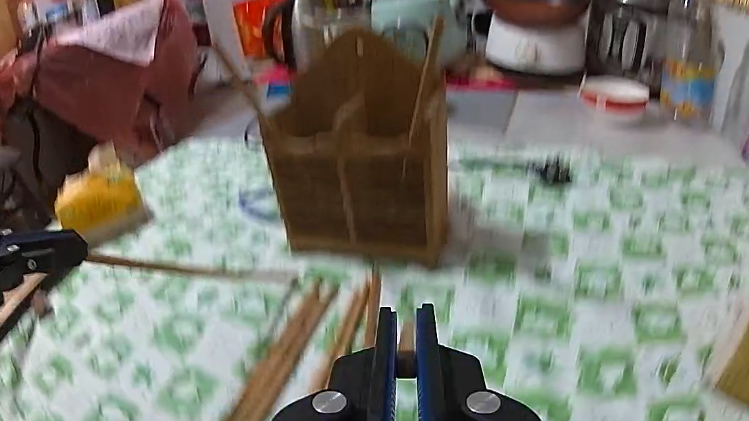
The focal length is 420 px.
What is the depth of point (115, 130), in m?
1.48
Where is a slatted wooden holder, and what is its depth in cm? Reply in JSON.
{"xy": [359, 139], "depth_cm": 31.8}
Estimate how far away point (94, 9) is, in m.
1.35
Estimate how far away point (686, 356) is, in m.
0.24
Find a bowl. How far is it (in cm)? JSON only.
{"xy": [618, 99], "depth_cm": 60.3}
